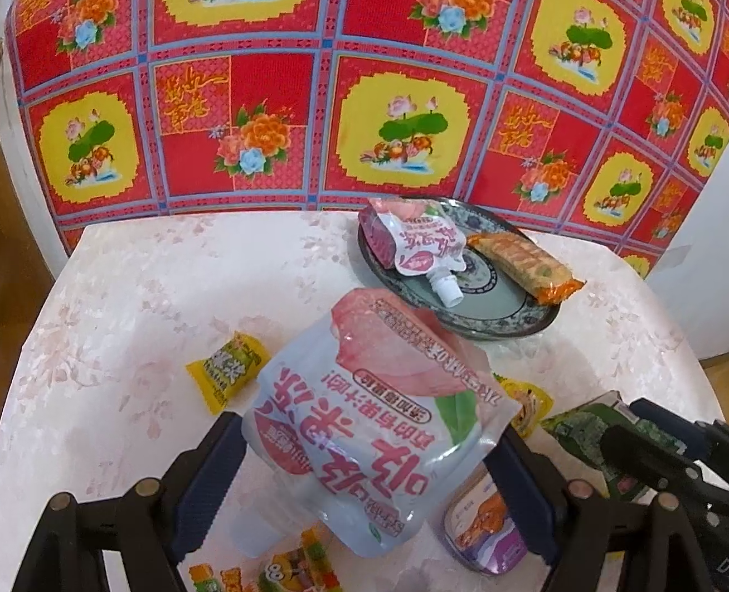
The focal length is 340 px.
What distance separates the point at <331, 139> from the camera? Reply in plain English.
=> In camera coordinates, the point at <331, 139> has a depth of 10.7 inches.
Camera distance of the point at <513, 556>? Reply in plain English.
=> Seen from the camera, the point at <513, 556> lies at a depth of 4.5 inches.
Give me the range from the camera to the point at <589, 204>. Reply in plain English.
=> The point at <589, 204> lies at roughly 13.6 inches from the camera.
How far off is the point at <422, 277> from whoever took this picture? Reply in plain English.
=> The image puts the point at <422, 277> at a depth of 10.1 inches.
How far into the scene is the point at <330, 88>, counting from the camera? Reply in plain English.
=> From the viewpoint of this photo, the point at <330, 88> is 9.3 inches away.
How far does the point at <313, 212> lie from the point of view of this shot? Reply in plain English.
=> The point at <313, 212> appears at a camera distance of 12.1 inches.
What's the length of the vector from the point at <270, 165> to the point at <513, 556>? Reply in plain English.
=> The point at <270, 165> and the point at <513, 556> are 12.9 inches apart.
